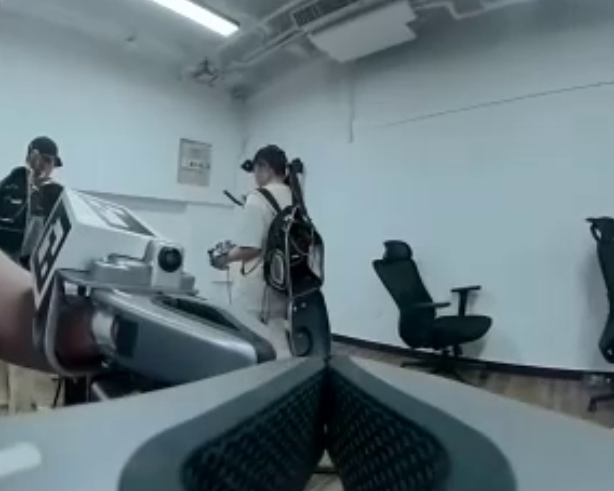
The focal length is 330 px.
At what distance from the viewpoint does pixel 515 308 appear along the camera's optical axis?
211.8 centimetres

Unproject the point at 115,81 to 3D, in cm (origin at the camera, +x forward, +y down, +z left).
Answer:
(277.8, -156.7, 193.5)

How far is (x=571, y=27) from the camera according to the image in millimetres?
1642

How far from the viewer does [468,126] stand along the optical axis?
7.445ft

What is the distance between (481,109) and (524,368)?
1991mm

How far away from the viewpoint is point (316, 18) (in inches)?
87.83

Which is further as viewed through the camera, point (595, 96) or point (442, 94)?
point (442, 94)

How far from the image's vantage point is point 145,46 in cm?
281.3

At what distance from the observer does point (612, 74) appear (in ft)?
4.987

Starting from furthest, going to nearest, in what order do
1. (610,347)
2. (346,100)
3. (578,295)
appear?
(346,100)
(578,295)
(610,347)

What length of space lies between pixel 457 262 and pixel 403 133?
3.909 feet

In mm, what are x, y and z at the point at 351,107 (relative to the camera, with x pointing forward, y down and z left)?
(2985, -1344, -424)

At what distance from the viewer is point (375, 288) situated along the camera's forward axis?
2888 millimetres

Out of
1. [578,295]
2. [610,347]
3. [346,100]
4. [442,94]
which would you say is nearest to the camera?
[610,347]

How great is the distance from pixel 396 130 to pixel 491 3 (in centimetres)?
128.9

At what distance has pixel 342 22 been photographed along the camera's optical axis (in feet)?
7.432

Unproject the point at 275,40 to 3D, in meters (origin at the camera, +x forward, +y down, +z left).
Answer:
(2.795, -1.969, 0.332)

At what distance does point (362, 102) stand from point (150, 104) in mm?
2197

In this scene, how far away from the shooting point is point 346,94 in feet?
9.873

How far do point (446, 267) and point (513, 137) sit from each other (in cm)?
112.1

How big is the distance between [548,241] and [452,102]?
4.289 feet

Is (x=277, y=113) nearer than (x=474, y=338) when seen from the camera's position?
No

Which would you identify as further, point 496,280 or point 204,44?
point 204,44
